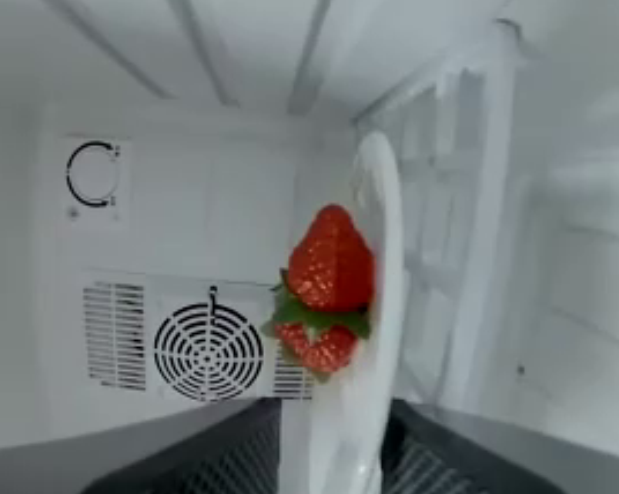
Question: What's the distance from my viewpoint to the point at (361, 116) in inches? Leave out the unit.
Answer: 8.1

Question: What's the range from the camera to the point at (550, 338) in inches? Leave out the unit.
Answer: 9.2

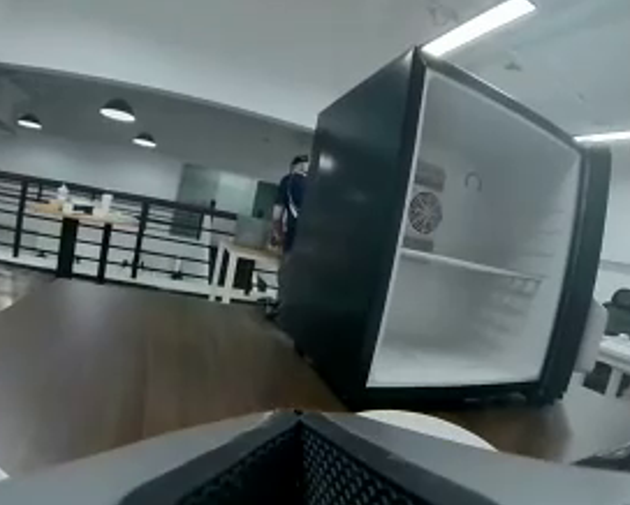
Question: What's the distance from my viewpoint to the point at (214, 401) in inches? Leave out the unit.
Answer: 16.3

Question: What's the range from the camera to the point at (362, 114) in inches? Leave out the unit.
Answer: 20.8

